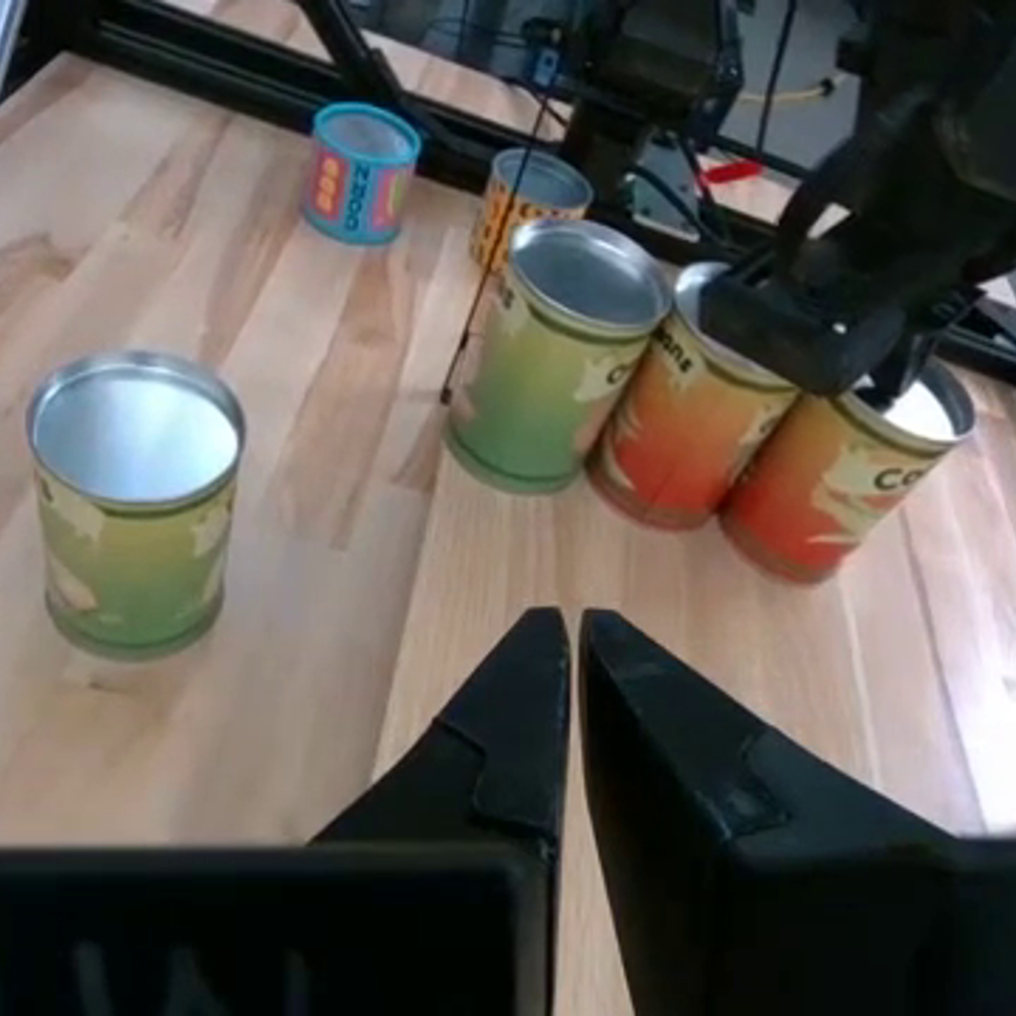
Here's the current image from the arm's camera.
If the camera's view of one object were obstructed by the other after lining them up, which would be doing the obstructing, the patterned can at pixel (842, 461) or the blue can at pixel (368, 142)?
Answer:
The patterned can
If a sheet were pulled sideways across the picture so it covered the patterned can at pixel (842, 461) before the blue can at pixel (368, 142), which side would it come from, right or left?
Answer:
Right
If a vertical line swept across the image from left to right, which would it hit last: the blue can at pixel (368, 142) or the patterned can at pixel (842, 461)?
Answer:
The patterned can
